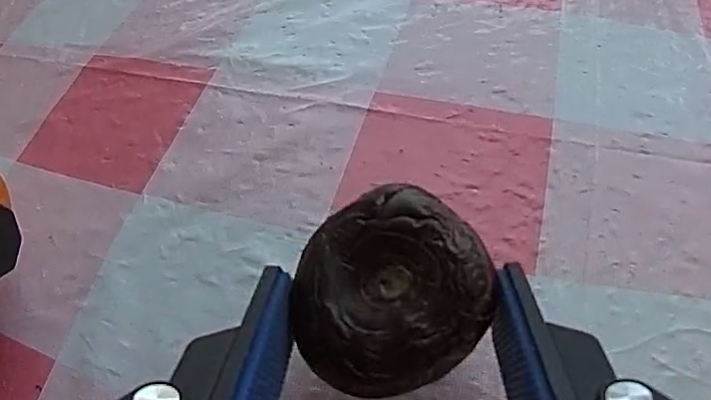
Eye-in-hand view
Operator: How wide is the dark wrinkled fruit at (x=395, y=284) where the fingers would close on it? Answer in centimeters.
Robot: My estimate is 4.0 cm.
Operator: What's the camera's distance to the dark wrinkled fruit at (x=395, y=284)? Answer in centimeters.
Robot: Roughly 11.2 cm.
